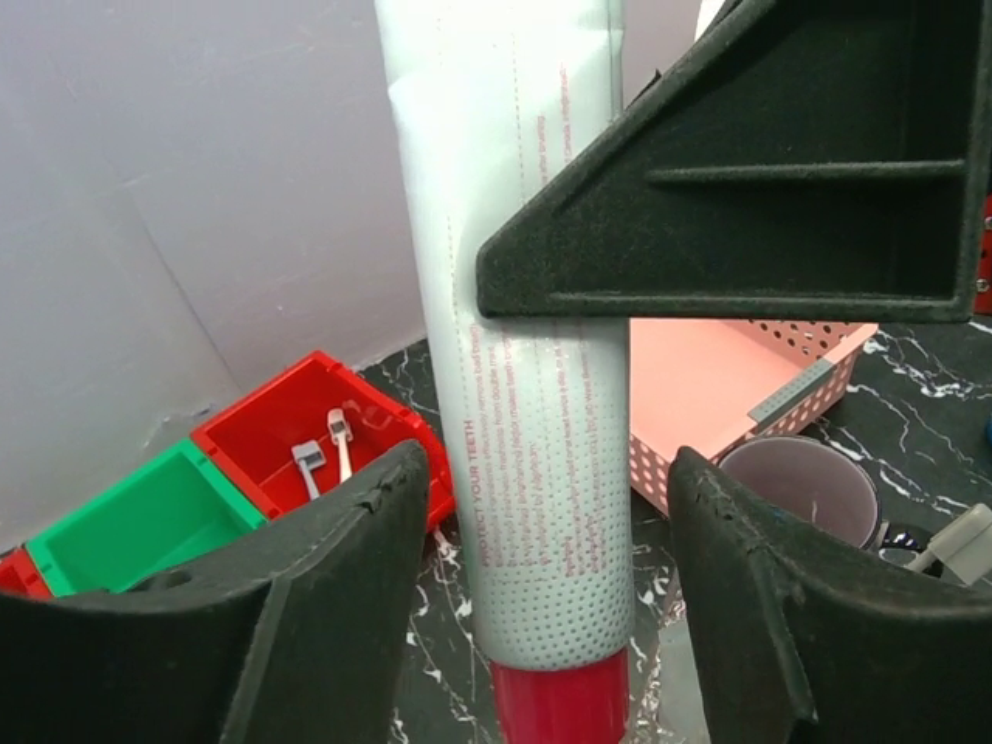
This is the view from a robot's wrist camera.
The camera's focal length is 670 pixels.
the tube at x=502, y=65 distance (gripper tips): 8.0 centimetres
